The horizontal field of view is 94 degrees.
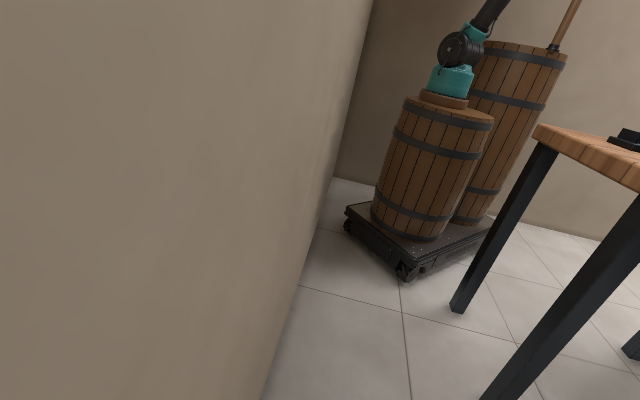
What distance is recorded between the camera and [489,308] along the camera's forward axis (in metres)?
1.299

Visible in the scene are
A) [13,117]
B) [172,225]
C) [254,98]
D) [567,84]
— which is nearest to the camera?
[13,117]

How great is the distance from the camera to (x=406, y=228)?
1.316 meters

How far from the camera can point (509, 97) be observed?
128.4 centimetres

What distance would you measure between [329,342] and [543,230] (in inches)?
77.45

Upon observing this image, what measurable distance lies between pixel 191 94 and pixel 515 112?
1.530 m

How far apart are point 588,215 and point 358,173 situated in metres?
1.636

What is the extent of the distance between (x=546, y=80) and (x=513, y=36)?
0.650m

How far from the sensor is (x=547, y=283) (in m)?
1.556

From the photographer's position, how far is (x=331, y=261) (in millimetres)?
1372

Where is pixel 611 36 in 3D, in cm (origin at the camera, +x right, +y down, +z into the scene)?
(161.1, -90.4, 164.0)

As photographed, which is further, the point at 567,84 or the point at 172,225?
the point at 567,84

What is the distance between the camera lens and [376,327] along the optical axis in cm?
109.0

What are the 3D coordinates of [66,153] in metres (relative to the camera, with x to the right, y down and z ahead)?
(-0.066, -0.012, 0.077)

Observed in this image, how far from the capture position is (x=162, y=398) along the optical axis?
174 millimetres

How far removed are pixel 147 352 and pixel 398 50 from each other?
2040 millimetres

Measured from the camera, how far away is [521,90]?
1267 mm

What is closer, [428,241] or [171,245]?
[171,245]

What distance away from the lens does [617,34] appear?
5.356 ft

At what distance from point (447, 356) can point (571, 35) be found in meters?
1.868

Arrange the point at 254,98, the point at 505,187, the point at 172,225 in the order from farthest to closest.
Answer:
1. the point at 505,187
2. the point at 254,98
3. the point at 172,225

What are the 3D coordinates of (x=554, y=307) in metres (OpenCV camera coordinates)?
(0.567, 0.260, 0.718)

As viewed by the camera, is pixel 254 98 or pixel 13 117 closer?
pixel 13 117
